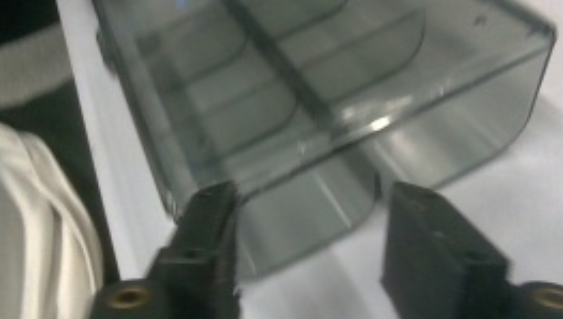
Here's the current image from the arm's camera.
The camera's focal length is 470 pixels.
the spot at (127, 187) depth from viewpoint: 20.3 centimeters
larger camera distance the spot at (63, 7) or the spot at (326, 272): the spot at (63, 7)
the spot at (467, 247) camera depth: 7.3 centimeters
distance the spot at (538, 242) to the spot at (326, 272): 6.8 centimeters
